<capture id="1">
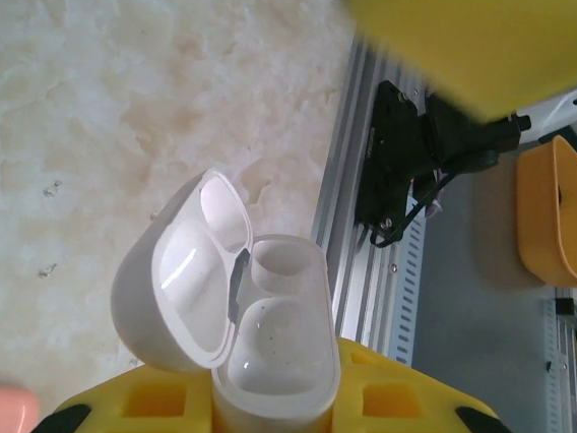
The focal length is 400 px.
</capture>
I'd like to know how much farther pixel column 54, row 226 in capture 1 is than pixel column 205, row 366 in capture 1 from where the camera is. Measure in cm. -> 18.9 centimeters
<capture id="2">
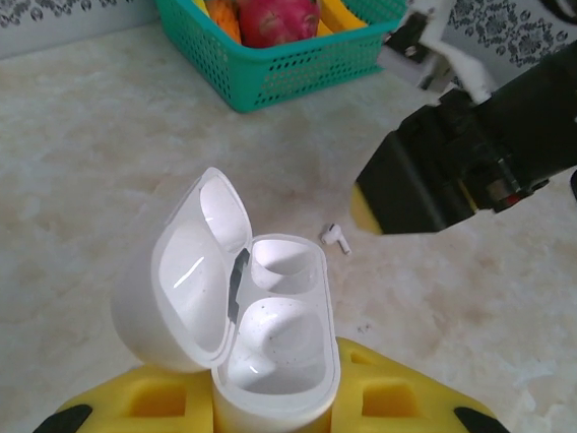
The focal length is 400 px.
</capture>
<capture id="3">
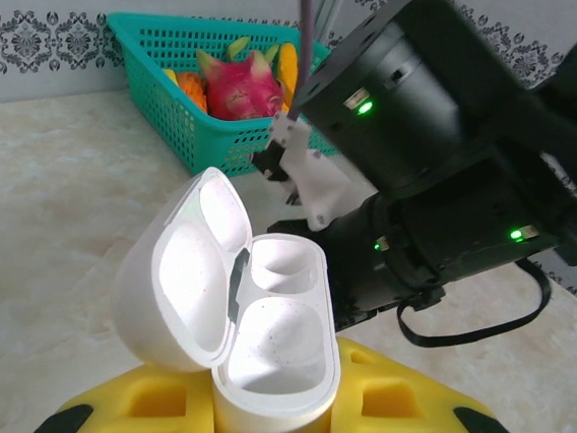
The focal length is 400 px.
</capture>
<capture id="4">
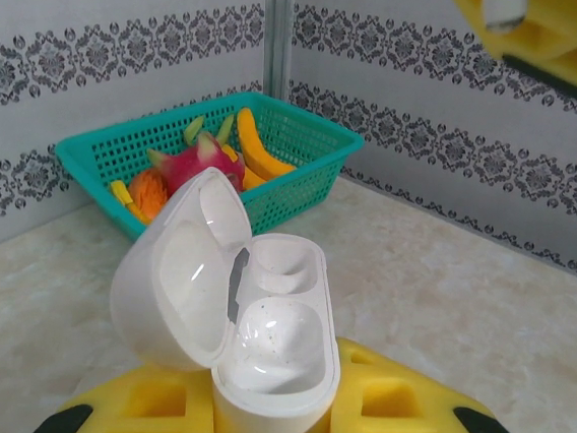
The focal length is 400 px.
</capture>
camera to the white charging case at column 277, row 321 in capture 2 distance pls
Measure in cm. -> 7.6 centimeters
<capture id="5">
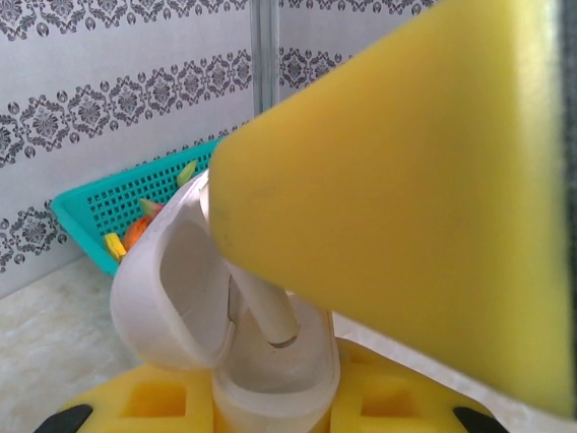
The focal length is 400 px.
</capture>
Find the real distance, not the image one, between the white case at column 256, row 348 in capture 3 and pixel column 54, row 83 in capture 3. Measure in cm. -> 54.6 centimeters
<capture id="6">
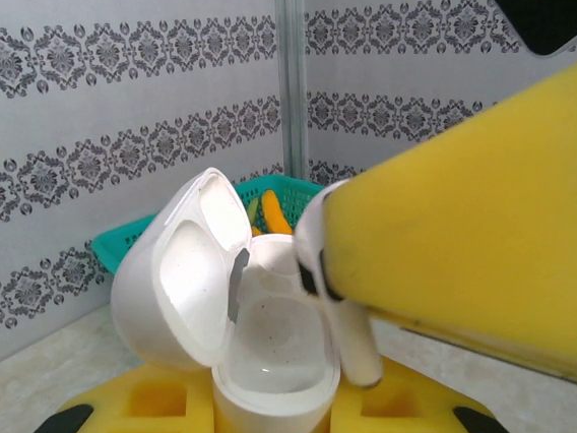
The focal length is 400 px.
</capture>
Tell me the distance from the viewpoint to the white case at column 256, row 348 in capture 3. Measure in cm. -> 7.1 centimeters
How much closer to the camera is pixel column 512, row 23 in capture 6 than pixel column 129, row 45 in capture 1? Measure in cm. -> 19.5 centimeters
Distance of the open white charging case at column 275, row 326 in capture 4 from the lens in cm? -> 7.5 centimeters
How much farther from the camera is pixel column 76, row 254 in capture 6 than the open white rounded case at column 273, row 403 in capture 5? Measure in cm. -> 46.5 centimeters
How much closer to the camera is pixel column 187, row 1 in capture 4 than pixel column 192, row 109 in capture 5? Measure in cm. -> 8.9 centimeters
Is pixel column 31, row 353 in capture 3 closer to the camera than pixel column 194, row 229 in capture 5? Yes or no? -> No
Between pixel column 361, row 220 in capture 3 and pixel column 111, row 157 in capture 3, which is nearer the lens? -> Pixel column 361, row 220 in capture 3
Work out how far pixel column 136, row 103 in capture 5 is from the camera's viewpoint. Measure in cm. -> 58.0 centimeters
